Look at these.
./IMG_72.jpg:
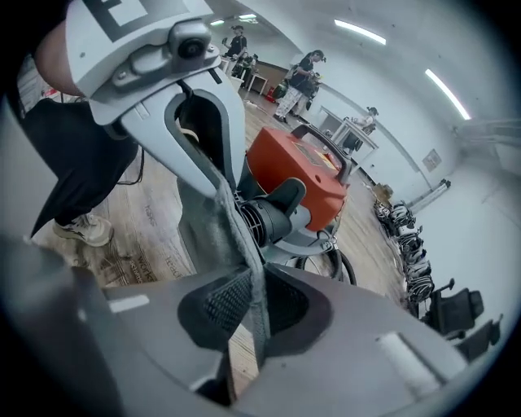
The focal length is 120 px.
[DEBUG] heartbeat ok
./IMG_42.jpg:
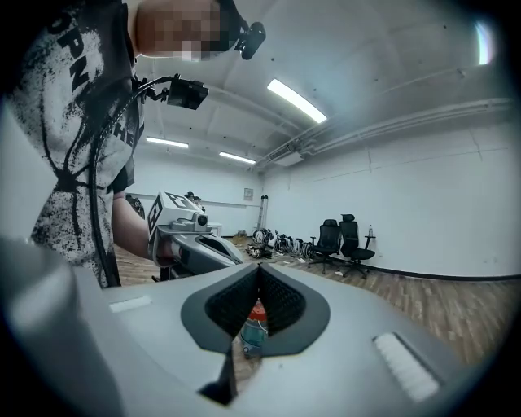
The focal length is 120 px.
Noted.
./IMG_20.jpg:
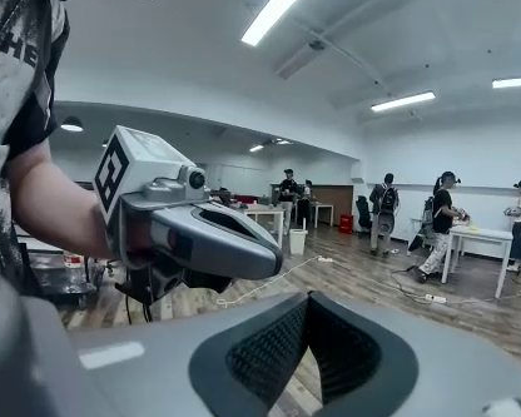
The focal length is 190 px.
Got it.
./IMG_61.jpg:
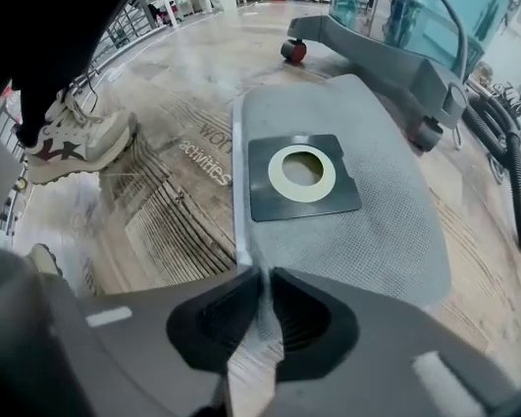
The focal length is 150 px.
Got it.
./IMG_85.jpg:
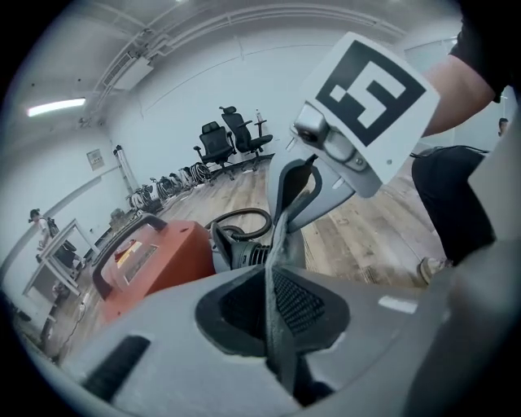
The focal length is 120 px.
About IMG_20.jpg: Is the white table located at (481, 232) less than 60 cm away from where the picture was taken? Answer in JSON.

{"answer": false}

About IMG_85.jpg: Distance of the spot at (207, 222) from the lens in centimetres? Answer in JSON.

{"answer_cm": 101.4}

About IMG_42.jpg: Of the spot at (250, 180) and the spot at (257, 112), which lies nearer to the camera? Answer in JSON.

{"answer": "spot at (257, 112)"}

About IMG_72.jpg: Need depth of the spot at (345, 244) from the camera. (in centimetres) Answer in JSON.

{"answer_cm": 81.0}

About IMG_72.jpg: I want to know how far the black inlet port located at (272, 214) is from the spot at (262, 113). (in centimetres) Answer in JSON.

{"answer_cm": 255.7}

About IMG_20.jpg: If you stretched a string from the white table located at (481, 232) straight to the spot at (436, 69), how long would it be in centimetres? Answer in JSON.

{"answer_cm": 286.8}

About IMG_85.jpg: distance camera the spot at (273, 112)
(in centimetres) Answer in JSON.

{"answer_cm": 201.2}

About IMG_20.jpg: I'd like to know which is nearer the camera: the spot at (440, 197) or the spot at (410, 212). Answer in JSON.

{"answer": "spot at (440, 197)"}

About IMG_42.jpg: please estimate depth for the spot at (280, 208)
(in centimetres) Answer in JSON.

{"answer_cm": 472.8}

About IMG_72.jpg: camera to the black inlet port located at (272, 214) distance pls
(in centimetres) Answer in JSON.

{"answer_cm": 14.2}

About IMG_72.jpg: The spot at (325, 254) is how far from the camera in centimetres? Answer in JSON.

{"answer_cm": 64.0}

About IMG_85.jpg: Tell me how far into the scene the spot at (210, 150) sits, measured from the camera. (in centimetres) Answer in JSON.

{"answer_cm": 210.2}

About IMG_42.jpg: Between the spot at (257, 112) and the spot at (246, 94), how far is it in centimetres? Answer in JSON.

{"answer_cm": 48.5}

